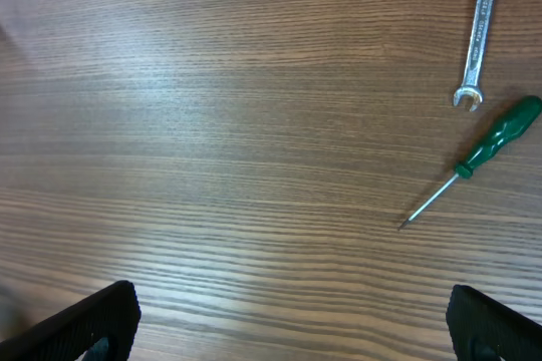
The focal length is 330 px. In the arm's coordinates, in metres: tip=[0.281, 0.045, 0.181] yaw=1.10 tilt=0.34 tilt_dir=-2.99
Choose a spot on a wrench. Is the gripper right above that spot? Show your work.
Wrench: pixel (468, 89)
Spot straight below the gripper: (337, 185)
Gap right in the picture ~ 0.096 m
Gap up in the picture ~ 0.079 m
Picture right, in the arm's axes = (cos(yaw), sin(yaw)) = (cos(1.10), sin(1.10)) = (0.454, 0.891)
Picture up, in the arm's axes = (-sin(yaw), cos(yaw)) = (-0.891, 0.454)
Move = gap right * picture right + gap up * picture up = 0.096 * (0.454, 0.891) + 0.079 * (-0.891, 0.454) = (-0.027, 0.121) m
Target = tip + move = (0.281, 0.045) + (-0.027, 0.121) = (0.254, 0.166) m
Distance to move = sqrt((-0.027)**2 + 0.121**2) = 0.124 m
Lined up (within 0.02 m)? 0.124 >= 0.02, so no
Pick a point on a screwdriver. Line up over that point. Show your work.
Screwdriver: pixel (519, 116)
Spot straight below the gripper: (337, 185)
Gap right in the picture ~ 0.127 m
Gap up in the picture ~ 0.059 m
Picture right, in the arm's axes = (cos(yaw), sin(yaw)) = (cos(1.10), sin(1.10)) = (0.454, 0.891)
Picture up, in the arm's axes = (-sin(yaw), cos(yaw)) = (-0.891, 0.454)
Move = gap right * picture right + gap up * picture up = 0.127 * (0.454, 0.891) + 0.059 * (-0.891, 0.454) = (0.005, 0.140) m
Target = tip + move = (0.281, 0.045) + (0.005, 0.140) = (0.286, 0.185) m
Distance to move = sqrt(0.005**2 + 0.140**2) = 0.140 m
Lined up before the move (within 0.02 m)? 0.140 >= 0.02, so no
